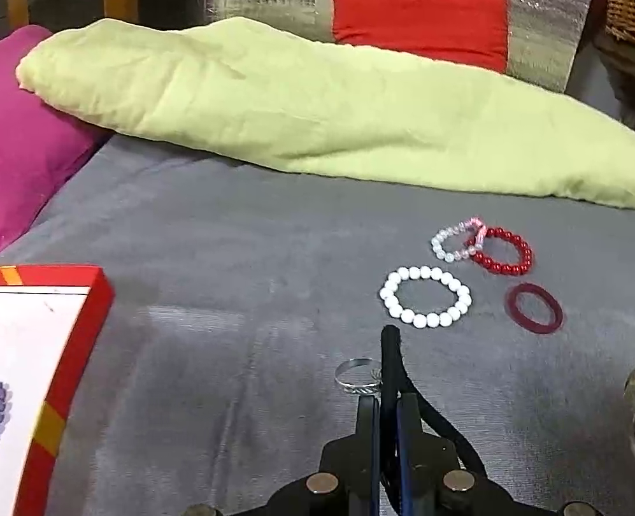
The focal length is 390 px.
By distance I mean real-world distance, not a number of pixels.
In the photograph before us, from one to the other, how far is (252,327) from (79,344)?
12.9cm

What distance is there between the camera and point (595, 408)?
0.20 meters

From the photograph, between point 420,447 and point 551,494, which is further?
point 551,494

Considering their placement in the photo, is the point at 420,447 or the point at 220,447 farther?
the point at 220,447

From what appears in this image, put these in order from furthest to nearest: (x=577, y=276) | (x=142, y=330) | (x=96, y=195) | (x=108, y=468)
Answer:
(x=96, y=195) > (x=577, y=276) > (x=142, y=330) > (x=108, y=468)

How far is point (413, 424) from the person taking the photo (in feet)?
0.32

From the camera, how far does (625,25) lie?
1.640ft

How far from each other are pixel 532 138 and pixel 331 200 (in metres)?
0.27

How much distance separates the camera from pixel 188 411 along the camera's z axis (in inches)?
8.65

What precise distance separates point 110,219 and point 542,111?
1.776 feet

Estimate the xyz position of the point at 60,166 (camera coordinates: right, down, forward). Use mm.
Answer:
(-348, -131, 433)

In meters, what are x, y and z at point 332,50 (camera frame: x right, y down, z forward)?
(0.013, -0.380, 0.643)

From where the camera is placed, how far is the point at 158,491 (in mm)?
178

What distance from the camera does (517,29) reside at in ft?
2.50

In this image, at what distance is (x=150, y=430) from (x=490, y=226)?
34.9 centimetres

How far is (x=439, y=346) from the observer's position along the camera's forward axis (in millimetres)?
253

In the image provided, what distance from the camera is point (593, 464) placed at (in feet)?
0.57

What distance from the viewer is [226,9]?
0.87 metres

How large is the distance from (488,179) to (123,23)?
55.8 cm

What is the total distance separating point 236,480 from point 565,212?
439mm

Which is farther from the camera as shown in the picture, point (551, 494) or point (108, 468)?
point (108, 468)

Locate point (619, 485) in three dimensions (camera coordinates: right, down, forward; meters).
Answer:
(0.184, 0.139, 0.157)

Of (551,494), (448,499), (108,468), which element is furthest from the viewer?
(108,468)
